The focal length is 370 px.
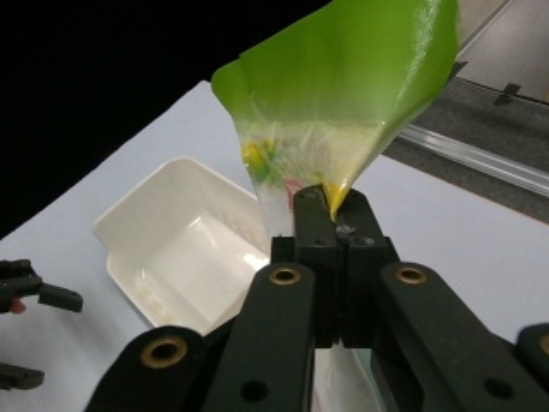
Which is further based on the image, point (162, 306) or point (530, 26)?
point (530, 26)

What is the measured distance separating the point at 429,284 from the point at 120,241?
39.8 cm

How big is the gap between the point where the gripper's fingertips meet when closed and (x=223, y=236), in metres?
0.358

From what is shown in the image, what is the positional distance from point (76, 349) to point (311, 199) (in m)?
0.416

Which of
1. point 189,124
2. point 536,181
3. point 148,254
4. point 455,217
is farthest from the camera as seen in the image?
point 536,181

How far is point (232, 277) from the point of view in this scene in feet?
1.382

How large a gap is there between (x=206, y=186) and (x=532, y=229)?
0.351 meters

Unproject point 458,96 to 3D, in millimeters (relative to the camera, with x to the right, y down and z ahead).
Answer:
(752, -445, 1460)

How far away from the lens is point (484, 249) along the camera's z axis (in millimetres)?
358

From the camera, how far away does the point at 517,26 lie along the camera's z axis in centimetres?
164.1

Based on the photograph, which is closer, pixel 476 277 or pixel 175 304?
pixel 476 277

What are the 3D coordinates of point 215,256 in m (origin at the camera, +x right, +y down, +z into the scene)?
(-0.068, 0.059, 0.444)

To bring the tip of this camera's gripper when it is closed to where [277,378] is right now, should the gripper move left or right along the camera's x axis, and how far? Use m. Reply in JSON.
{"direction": "left", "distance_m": 0.018}

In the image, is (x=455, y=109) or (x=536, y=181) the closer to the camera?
(x=536, y=181)

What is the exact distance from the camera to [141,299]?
1.302 feet

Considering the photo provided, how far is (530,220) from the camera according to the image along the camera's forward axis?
36.3 cm

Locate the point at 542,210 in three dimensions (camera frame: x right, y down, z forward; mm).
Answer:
(827, 13, 1081)

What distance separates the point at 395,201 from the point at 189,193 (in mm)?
242

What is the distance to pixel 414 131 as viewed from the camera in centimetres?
139.5

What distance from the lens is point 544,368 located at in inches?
1.95

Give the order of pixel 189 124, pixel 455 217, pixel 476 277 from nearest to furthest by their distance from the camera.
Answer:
pixel 476 277 < pixel 455 217 < pixel 189 124

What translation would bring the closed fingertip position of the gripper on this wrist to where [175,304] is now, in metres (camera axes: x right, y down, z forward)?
(-0.124, 0.101, 0.304)

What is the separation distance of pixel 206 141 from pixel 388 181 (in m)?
0.282

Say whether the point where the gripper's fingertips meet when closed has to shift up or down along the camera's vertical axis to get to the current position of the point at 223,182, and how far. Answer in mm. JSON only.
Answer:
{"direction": "up", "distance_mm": 31}

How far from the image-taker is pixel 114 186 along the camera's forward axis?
1.855 feet

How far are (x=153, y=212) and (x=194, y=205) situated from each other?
5.2 centimetres

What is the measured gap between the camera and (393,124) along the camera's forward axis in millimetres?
95
